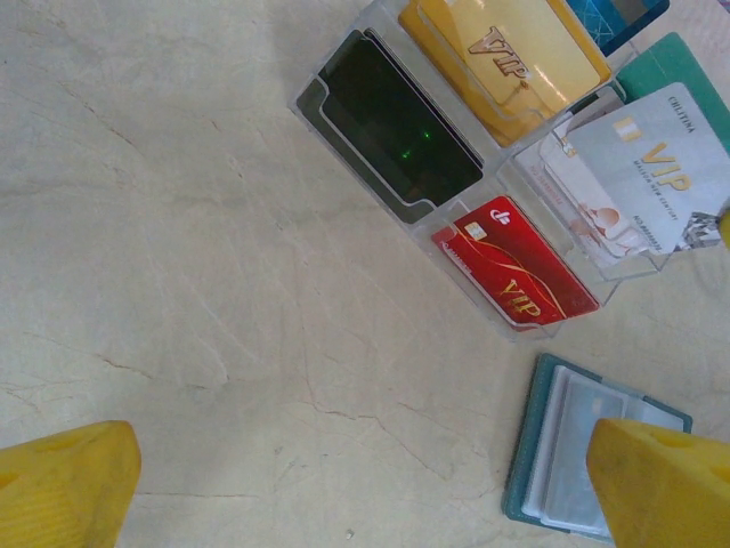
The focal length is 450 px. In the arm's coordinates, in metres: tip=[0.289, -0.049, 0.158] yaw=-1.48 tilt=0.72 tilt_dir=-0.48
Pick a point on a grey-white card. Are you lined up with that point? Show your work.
Grey-white card: at (650, 171)
Spot straight below the gripper: (239, 384)
Error right in the picture ~ 0.177 m
Error up in the picture ~ 0.100 m
Picture right, in the arm's axes = (cos(yaw), sin(yaw)) = (cos(-1.48), sin(-1.48)) = (0.091, -0.996)
Picture up, in the arm's axes = (-sin(yaw), cos(yaw)) = (0.996, 0.091)
Move = error right * picture right + error up * picture up = 0.177 * (0.091, -0.996) + 0.100 * (0.996, 0.091) = (0.116, -0.167) m
Goal = tip + move = (0.289, -0.049) + (0.116, -0.167) = (0.405, -0.216) m
Distance to move = sqrt(0.116**2 + (-0.167)**2) = 0.203 m
Lined up (within 0.02 m)? 0.203 >= 0.02, so no
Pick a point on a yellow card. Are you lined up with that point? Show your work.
Yellow card: at (513, 51)
Spot straight below the gripper: (239, 384)
Error right in the picture ~ 0.106 m
Error up in the picture ~ 0.153 m
Picture right, in the arm's axes = (cos(yaw), sin(yaw)) = (cos(-1.48), sin(-1.48)) = (0.091, -0.996)
Picture up, in the arm's axes = (-sin(yaw), cos(yaw)) = (0.996, 0.091)
Move = error right * picture right + error up * picture up = 0.106 * (0.091, -0.996) + 0.153 * (0.996, 0.091) = (0.162, -0.092) m
Goal = tip + move = (0.289, -0.049) + (0.162, -0.092) = (0.451, -0.141) m
Distance to move = sqrt(0.162**2 + (-0.092)**2) = 0.186 m
Lined up (within 0.02 m)? 0.186 >= 0.02, so no
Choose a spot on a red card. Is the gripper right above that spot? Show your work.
Red card: at (519, 263)
Spot straight below the gripper: (239, 384)
Error right in the picture ~ 0.143 m
Error up in the picture ~ 0.062 m
Picture right, in the arm's axes = (cos(yaw), sin(yaw)) = (cos(-1.48), sin(-1.48)) = (0.091, -0.996)
Picture up, in the arm's axes = (-sin(yaw), cos(yaw)) = (0.996, 0.091)
Move = error right * picture right + error up * picture up = 0.143 * (0.091, -0.996) + 0.062 * (0.996, 0.091) = (0.075, -0.137) m
Goal = tip + move = (0.289, -0.049) + (0.075, -0.137) = (0.364, -0.186) m
Distance to move = sqrt(0.075**2 + (-0.137)**2) = 0.156 m
Lined up (within 0.02 m)? 0.156 >= 0.02, so no
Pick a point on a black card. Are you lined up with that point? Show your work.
Black card: at (399, 120)
Spot straight below the gripper: (239, 384)
Error right in the picture ~ 0.067 m
Error up in the picture ~ 0.129 m
Picture right, in the arm's axes = (cos(yaw), sin(yaw)) = (cos(-1.48), sin(-1.48)) = (0.091, -0.996)
Picture up, in the arm's axes = (-sin(yaw), cos(yaw)) = (0.996, 0.091)
Move = error right * picture right + error up * picture up = 0.067 * (0.091, -0.996) + 0.129 * (0.996, 0.091) = (0.135, -0.055) m
Goal = tip + move = (0.289, -0.049) + (0.135, -0.055) = (0.424, -0.104) m
Distance to move = sqrt(0.135**2 + (-0.055)**2) = 0.146 m
Lined up (within 0.02 m)? 0.146 >= 0.02, so no
